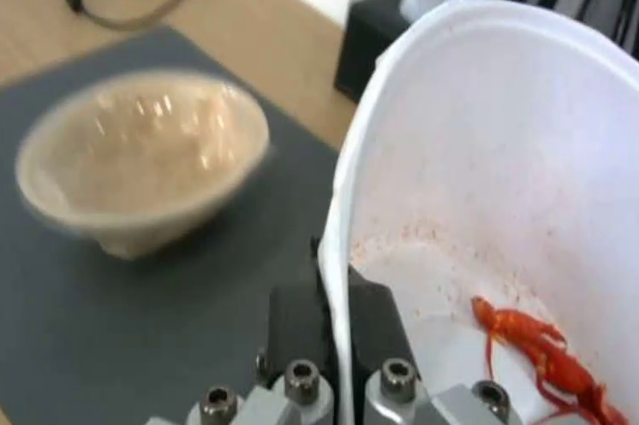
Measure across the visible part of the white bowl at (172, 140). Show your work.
True span ≈ 21.1 cm
Opposite edges: (38, 213), (252, 98)
Apparent span = sqrt((252 - 38)^2 + (213 - 98)^2) = 243 px
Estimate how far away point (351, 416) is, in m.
0.101
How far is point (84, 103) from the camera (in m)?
0.374
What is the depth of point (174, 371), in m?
0.326
